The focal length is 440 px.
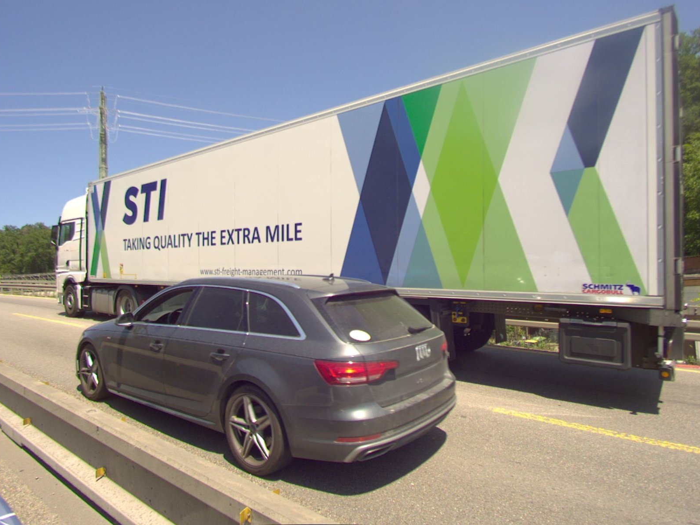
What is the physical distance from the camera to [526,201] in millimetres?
5182

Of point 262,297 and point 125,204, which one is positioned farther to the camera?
point 125,204

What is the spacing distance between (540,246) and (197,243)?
21.8 ft

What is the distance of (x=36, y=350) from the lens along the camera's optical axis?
26.7 feet

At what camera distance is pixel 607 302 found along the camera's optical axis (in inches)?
186

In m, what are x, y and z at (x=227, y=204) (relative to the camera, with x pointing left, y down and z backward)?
(2.40, -1.10, -8.38)

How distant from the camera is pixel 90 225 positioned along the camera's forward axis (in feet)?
40.3

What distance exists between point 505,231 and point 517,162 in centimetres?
79

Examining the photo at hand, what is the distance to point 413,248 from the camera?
19.7 ft

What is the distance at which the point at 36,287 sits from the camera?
24.4m

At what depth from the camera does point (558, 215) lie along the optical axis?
5.02 metres

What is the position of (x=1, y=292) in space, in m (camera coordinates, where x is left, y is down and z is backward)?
(24.54, 2.10, -28.98)

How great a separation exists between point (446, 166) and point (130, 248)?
8.52 metres

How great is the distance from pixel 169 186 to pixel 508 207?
24.4ft

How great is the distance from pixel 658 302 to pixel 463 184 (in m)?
2.34

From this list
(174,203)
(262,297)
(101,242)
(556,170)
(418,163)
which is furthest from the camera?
(101,242)

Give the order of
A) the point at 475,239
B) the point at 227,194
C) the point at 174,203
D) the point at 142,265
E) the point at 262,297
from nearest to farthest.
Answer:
1. the point at 262,297
2. the point at 475,239
3. the point at 227,194
4. the point at 174,203
5. the point at 142,265

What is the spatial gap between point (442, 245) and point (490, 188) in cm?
89

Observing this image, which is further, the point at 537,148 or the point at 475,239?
the point at 475,239

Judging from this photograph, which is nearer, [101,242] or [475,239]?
[475,239]

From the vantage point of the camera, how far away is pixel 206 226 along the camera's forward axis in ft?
28.9

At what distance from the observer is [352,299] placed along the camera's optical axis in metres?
2.94

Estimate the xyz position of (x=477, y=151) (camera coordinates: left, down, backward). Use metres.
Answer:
(-1.55, -1.33, -5.51)
